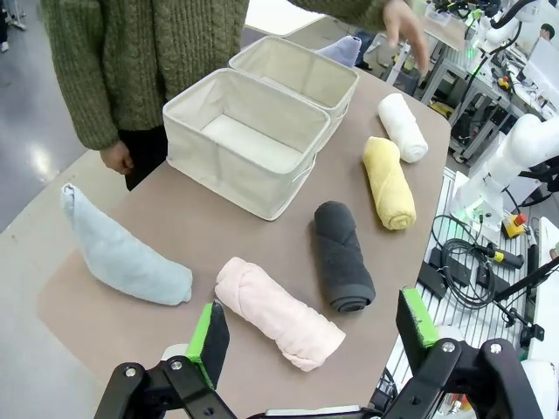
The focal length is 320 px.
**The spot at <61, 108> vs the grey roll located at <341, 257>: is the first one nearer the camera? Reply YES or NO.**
NO.

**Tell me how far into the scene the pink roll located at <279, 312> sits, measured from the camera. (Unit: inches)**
~17.7 inches.

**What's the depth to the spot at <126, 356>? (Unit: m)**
~0.436 meters.

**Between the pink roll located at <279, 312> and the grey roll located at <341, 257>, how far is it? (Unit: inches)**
~5.9 inches.

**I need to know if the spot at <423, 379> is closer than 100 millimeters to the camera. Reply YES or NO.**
YES.

